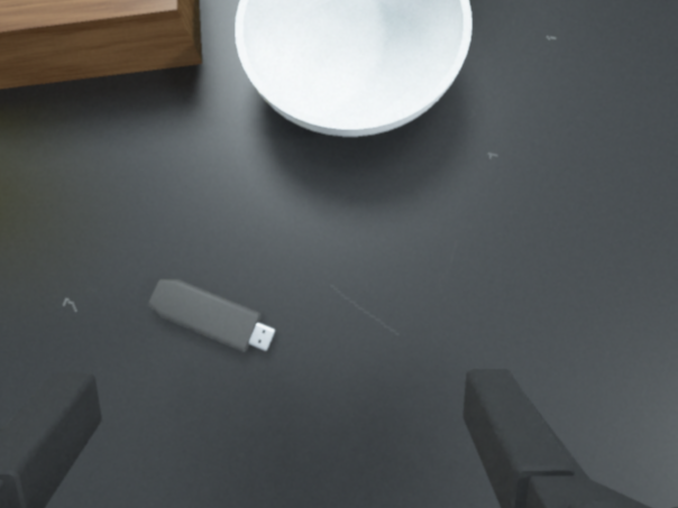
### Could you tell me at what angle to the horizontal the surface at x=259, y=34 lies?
55 deg

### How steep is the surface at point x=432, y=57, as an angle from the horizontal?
40 deg

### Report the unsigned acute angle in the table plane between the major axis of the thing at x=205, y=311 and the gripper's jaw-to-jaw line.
23 deg

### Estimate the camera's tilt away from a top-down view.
13 deg

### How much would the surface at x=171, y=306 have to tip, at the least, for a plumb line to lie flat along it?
90 deg

